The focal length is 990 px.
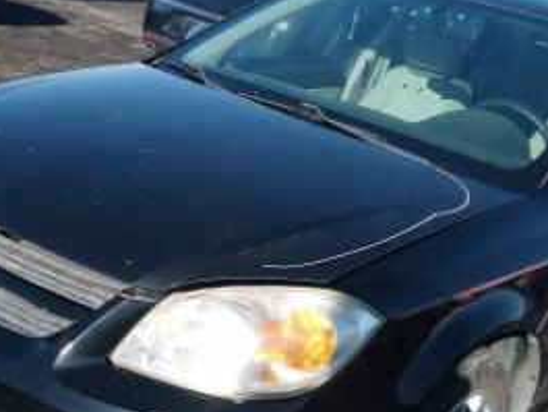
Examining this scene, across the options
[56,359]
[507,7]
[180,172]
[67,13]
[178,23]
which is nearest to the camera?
[56,359]

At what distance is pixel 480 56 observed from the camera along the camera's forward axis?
366 cm

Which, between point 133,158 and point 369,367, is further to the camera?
point 133,158

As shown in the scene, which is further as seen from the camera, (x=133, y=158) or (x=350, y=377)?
(x=133, y=158)

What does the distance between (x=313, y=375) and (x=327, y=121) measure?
49.3 inches

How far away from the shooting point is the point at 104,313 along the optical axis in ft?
7.62

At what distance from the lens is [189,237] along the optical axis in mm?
2484

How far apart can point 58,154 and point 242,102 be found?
0.83m

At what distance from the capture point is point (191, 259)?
94.8 inches

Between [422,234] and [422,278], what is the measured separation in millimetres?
159

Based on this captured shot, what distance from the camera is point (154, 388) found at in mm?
2266

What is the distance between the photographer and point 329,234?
2565mm

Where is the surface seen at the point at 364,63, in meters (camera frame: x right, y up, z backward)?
(0.34, 0.54, -3.78)

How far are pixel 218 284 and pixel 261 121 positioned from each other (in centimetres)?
103

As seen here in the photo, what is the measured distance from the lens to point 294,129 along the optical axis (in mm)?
3247

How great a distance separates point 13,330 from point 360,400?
0.86 meters

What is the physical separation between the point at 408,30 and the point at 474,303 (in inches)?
58.6

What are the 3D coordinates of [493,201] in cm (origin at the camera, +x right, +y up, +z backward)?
(64, 1, -293)

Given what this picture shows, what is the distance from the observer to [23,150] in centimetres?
284

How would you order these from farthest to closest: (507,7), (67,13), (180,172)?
(67,13) → (507,7) → (180,172)

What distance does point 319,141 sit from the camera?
3168 millimetres

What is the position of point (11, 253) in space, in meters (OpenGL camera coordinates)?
(-0.66, -0.12, -2.46)

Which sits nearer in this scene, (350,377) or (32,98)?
(350,377)
